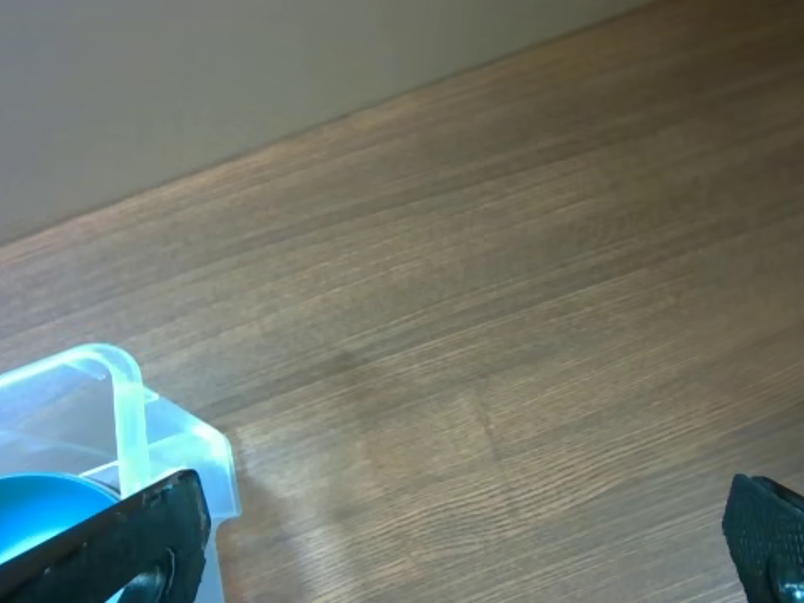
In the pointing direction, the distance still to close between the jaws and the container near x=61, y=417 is one hundred eighty-three millimetres.
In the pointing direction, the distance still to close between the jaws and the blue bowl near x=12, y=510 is one hundred seventy-four millimetres.
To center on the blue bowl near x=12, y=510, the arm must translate left.
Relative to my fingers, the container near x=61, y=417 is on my left.
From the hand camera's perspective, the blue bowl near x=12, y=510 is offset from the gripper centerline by one hundred eighty-four millimetres down.
